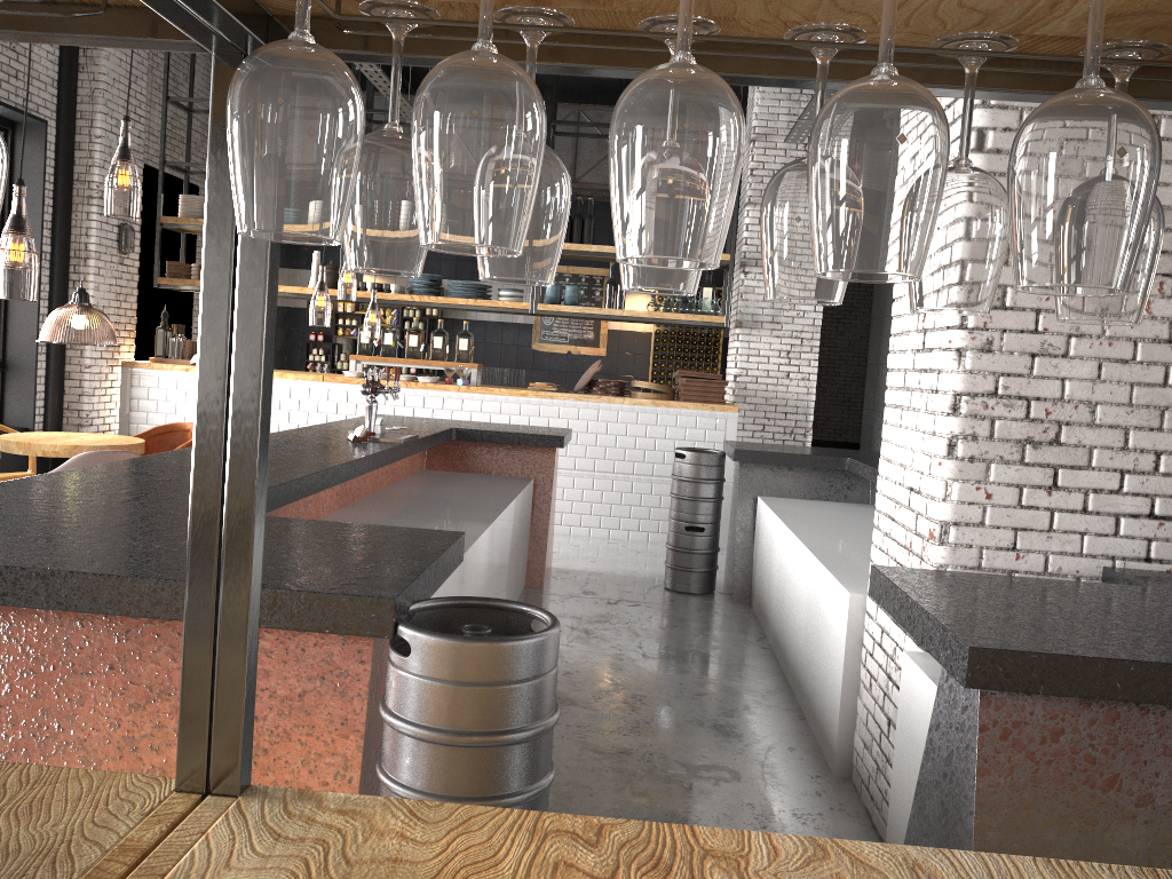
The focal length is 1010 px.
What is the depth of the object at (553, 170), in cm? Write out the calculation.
Opposite edges: (540, 6), (519, 285)
True size ≈ 28.7 cm
Size in the image = √((540 - 519)² + (285 - 6)²) = 280 px
Depth = focal length × true size / size in the image = 1010 × 28.7 / 280 = 103.5 cm
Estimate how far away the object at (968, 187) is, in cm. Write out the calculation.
Opposite edges: (981, 32), (954, 309)
True size ≈ 28.1 cm
Size in the image = √((981 - 954)² + (309 - 32)²) = 278 px
Depth = focal length × true size / size in the image = 1010 × 28.1 / 278 = 102.1 cm
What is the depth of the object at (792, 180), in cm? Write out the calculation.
Opposite edges: (820, 23), (801, 303)
True size ≈ 28.5 cm
Size in the image = √((820 - 801)² + (303 - 23)²) = 281 px
Depth = focal length × true size / size in the image = 1010 × 28.5 / 281 = 102.4 cm
